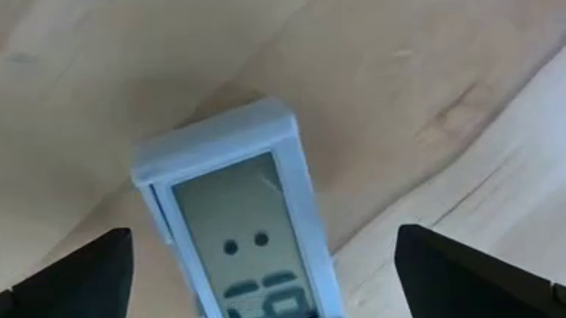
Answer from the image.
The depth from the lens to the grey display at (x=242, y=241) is 103 mm.
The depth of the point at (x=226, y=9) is 101 mm.
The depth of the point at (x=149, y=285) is 117 mm.
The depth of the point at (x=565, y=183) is 142 mm.
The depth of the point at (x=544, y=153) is 136 mm.
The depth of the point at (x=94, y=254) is 86 mm.
